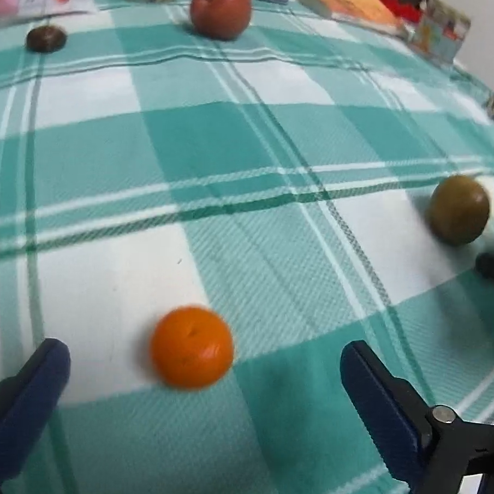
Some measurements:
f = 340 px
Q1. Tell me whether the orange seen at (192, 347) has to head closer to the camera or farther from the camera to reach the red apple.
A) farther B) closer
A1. A

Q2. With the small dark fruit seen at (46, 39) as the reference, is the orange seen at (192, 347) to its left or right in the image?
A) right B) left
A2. A

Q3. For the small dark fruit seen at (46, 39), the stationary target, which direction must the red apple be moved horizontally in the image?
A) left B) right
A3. A

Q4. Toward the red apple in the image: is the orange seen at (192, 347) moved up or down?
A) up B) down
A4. A

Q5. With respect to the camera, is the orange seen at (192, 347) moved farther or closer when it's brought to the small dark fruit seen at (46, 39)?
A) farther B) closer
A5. A

